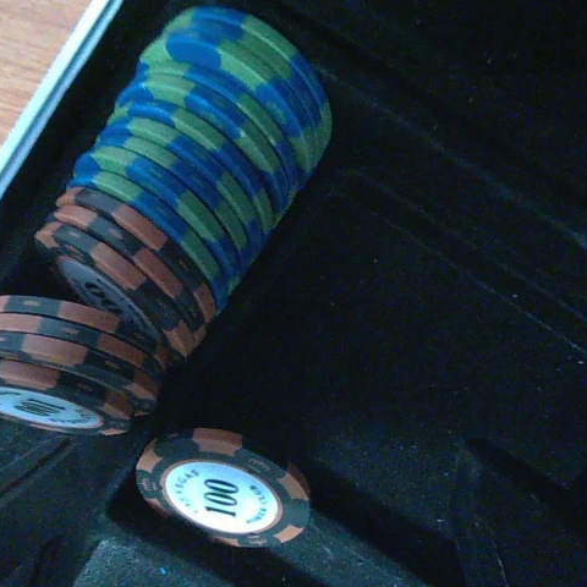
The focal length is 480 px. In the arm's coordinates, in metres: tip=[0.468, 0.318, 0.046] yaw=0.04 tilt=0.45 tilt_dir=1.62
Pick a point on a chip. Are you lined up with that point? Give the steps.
Chip: at (203, 476)
Where the gripper would land: (267, 455)
Gap right in the image ≈ -0.014 m
Gap up in the image ≈ -0.006 m
Image right, in the arm's axes = (cos(yaw), sin(yaw)) = (cos(0.04), sin(0.04)) = (0.999, 0.040)
Image up, in the arm's axes = (-sin(yaw), cos(yaw)) = (-0.040, 0.999)
Move = gap right × image right + gap up × image up = -0.014 × (0.999, 0.040) + (-0.006) × (-0.040, 0.999) = (-0.014, -0.007) m
New position = tip + move = (0.468, 0.318) + (-0.014, -0.007) = (0.454, 0.311) m
Distance to move = √((-0.014)² + (-0.007)²) = 0.016 m
Lined up (within 0.02 m)? 0.016 < 0.02, so yes
